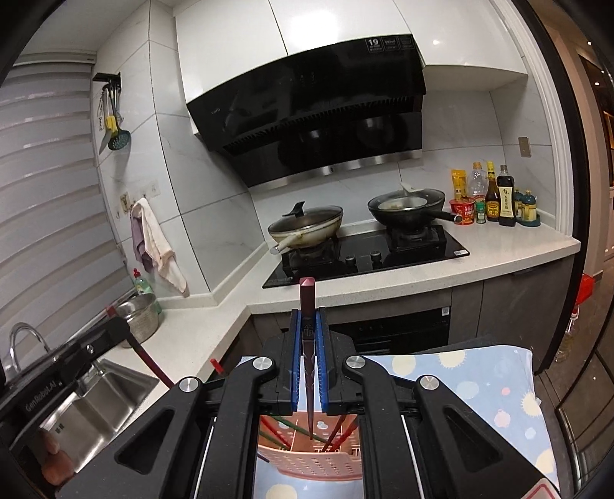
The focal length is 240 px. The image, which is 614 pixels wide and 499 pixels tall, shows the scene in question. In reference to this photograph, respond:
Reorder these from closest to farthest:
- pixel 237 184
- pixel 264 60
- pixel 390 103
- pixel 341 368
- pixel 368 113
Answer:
pixel 341 368, pixel 264 60, pixel 390 103, pixel 368 113, pixel 237 184

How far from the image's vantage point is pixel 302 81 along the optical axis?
659 millimetres

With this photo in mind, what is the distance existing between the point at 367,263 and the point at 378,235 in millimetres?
297

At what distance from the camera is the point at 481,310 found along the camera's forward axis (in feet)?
2.096

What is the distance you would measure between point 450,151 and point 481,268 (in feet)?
2.329

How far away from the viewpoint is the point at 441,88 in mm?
801

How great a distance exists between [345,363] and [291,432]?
0.320m

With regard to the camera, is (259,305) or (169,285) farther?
(169,285)

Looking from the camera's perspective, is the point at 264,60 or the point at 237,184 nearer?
the point at 264,60

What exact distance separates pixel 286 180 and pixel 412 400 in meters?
1.162

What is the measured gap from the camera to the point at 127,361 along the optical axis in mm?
576

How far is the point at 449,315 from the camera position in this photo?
26.43 inches

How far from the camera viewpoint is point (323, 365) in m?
0.078

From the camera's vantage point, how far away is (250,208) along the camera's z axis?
1.228m

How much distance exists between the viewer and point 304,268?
94.2cm

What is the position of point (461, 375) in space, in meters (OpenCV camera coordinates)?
(0.308, 0.236, 0.362)

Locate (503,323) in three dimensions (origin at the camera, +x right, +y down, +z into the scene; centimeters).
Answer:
(72.2, 23.9, 63.6)

